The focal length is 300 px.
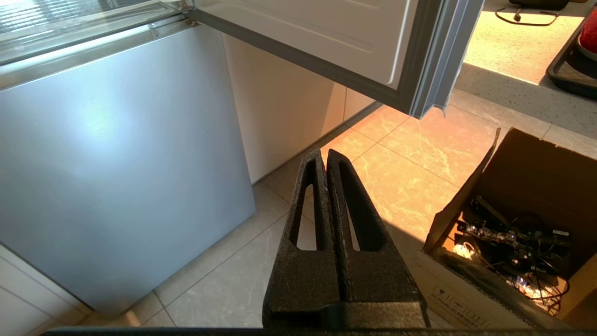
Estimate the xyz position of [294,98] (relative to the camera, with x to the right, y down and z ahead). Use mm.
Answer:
(-10, -259, 1132)

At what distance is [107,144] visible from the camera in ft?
2.170

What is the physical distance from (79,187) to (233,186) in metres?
0.454

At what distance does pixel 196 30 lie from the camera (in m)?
0.679

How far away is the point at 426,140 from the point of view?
149.9 centimetres

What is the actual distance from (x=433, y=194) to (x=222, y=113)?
935mm

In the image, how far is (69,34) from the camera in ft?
1.892

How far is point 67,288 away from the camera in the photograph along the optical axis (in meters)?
0.773

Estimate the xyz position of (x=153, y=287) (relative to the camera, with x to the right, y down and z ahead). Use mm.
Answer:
(-483, 407, 1004)

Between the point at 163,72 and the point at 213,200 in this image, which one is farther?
the point at 213,200

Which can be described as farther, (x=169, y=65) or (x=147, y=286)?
(x=147, y=286)

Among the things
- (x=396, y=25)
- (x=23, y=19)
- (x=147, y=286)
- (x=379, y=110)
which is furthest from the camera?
(x=379, y=110)

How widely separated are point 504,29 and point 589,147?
136.6cm

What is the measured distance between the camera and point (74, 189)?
2.151 feet

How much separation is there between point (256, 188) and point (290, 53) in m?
0.884

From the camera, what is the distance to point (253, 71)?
3.045 feet

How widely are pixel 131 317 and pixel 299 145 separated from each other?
878mm

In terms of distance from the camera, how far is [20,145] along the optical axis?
550mm

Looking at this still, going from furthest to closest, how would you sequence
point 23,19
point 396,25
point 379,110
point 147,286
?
point 379,110 > point 147,286 > point 23,19 > point 396,25

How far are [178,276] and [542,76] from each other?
112.3 centimetres

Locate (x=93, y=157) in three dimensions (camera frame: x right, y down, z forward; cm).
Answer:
(-44.4, -2.1, 65.1)

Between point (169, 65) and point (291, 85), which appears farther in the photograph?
point (291, 85)

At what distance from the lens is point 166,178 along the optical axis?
81.6cm
